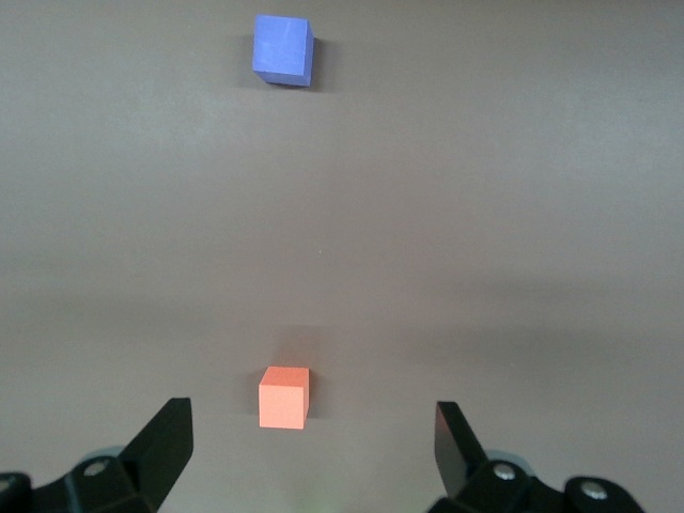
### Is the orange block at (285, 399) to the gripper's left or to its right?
Pretty sure it's left.

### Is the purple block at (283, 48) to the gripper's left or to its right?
Pretty sure it's left.

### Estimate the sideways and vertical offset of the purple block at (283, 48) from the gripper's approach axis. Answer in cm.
Move the gripper 5.5 cm to the left and 26.0 cm up.

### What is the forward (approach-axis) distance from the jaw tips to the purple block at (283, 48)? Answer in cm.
The purple block at (283, 48) is 33.3 cm ahead.

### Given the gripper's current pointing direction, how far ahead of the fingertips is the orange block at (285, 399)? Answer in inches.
Close to 14.6 in.

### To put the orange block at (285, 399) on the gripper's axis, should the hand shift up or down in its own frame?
In the gripper's frame, the vertical direction toward the orange block at (285, 399) is down.

